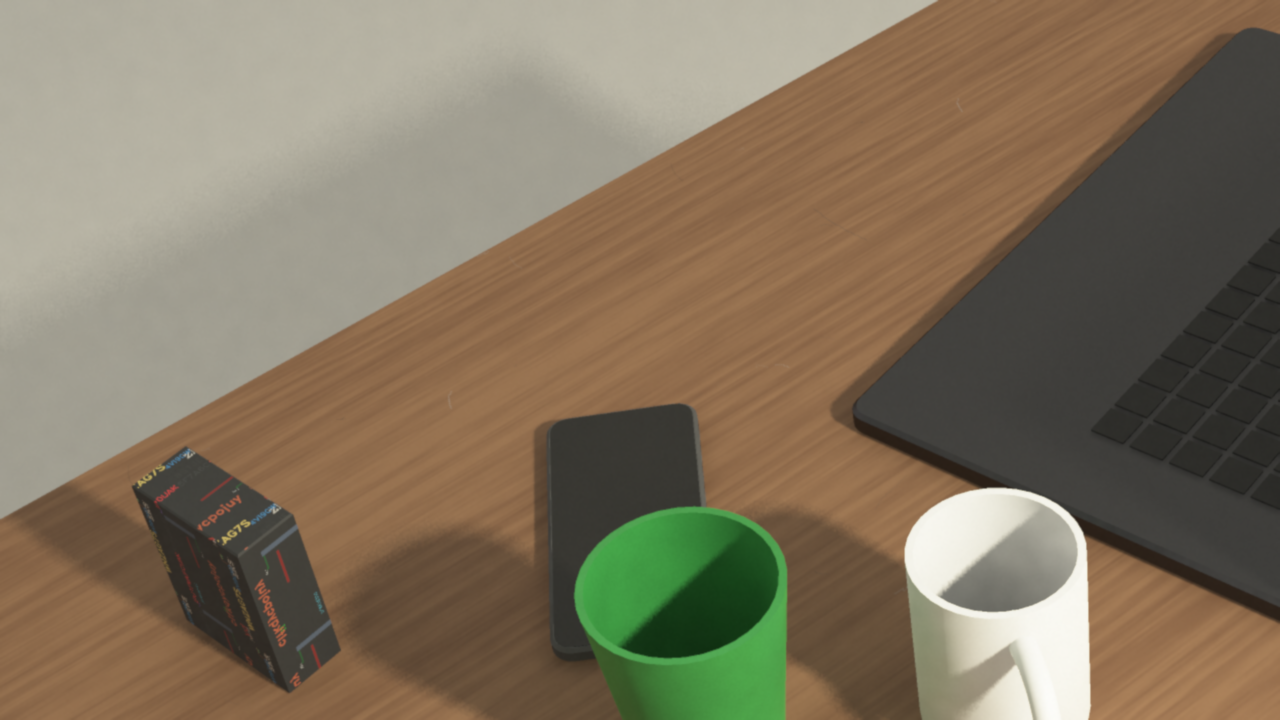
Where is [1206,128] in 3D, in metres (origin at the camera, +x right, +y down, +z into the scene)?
(0.282, -0.115, 1.105)

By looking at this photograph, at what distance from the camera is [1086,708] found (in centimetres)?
84.8

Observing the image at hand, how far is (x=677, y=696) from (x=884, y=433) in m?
0.233

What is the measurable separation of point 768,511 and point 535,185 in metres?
1.335

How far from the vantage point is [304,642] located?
3.017 feet

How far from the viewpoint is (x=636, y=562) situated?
833 mm

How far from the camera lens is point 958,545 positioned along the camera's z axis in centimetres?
84.9

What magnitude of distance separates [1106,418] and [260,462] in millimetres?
388

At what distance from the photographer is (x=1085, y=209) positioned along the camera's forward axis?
107.0 centimetres

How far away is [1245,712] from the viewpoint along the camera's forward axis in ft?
2.774

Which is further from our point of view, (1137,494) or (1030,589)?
(1137,494)

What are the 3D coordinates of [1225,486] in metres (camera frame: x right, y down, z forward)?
(0.242, 0.052, 0.919)

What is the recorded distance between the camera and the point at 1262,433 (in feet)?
3.081

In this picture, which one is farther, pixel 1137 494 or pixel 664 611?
pixel 1137 494

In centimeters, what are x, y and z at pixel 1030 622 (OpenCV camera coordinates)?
(13.9, 9.3, 79.0)

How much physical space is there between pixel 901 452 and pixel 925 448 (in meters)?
0.017

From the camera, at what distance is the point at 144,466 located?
104.9cm

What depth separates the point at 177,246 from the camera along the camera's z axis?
227.9 cm

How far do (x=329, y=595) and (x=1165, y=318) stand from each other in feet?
1.291

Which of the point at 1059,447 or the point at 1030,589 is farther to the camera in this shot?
the point at 1059,447

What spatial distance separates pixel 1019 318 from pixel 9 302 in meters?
1.476
